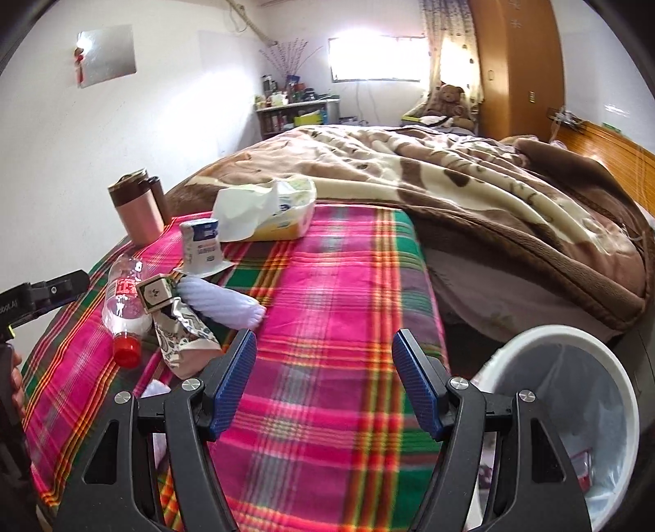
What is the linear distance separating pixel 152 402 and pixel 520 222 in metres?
0.635

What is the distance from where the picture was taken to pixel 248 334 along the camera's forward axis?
0.111 metres

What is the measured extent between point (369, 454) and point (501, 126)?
220.5 cm

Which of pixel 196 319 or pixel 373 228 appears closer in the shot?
pixel 196 319

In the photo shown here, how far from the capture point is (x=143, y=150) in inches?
41.58

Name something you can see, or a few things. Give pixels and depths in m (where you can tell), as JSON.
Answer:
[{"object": "bed", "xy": [450, 196]}, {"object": "teddy bear", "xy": [450, 100], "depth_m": 1.703}]

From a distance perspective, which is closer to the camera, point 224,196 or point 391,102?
point 224,196

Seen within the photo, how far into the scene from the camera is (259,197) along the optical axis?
0.331 meters

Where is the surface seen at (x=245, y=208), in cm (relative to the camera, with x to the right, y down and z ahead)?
(-10.2, -8.5, 32.2)

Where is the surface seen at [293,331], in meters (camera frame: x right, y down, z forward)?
(-0.024, 0.053, 0.216)

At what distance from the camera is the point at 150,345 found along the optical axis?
21.4 centimetres

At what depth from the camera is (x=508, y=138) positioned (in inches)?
48.34

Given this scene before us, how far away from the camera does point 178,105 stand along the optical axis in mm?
1192

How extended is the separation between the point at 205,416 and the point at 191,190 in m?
0.727

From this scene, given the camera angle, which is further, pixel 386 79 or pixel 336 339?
pixel 386 79

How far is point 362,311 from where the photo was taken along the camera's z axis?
0.743ft

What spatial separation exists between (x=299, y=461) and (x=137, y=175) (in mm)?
467

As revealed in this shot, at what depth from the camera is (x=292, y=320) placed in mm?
227
